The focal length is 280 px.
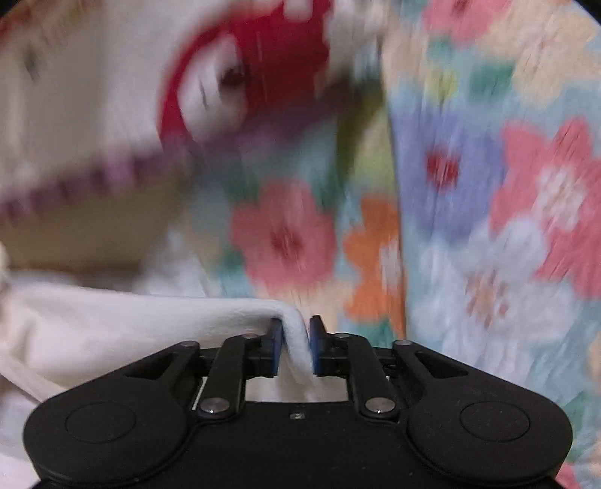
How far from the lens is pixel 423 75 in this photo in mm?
250

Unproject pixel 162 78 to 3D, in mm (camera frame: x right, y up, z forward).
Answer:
(-157, 208, 243)

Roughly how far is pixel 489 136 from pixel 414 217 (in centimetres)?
12.7

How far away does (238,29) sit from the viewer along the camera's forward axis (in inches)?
8.93

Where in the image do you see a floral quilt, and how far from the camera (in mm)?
[488, 188], 225 mm

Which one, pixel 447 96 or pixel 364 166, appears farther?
pixel 364 166

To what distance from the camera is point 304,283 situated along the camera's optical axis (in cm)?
40.6

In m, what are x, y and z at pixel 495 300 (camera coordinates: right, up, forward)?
(0.191, -0.039, 0.221)

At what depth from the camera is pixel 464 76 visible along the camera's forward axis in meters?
0.229

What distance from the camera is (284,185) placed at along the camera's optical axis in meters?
0.342

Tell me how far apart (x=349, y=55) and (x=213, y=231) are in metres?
0.284

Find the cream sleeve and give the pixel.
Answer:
(150, 319)

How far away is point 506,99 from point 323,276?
34.0 centimetres

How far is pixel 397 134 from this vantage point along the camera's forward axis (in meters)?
0.267

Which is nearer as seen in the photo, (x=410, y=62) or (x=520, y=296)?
(x=520, y=296)

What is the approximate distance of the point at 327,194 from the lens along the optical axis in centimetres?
35.8

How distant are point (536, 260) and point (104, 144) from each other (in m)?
0.482

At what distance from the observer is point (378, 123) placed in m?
0.312

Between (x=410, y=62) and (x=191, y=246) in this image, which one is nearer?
(x=410, y=62)
